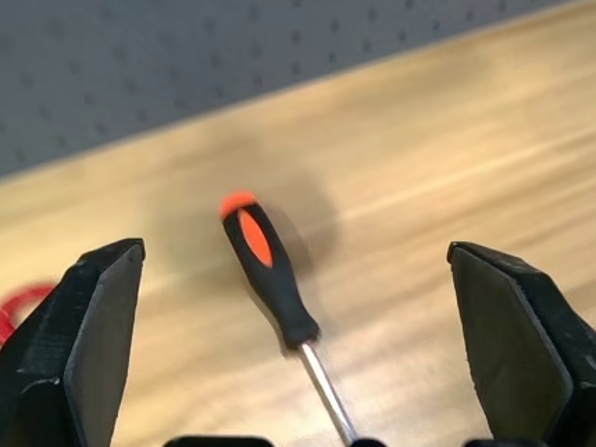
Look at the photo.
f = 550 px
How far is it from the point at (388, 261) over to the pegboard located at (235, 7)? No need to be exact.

6 in

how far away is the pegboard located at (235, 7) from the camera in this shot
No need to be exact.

11 in

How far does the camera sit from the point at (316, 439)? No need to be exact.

9 in

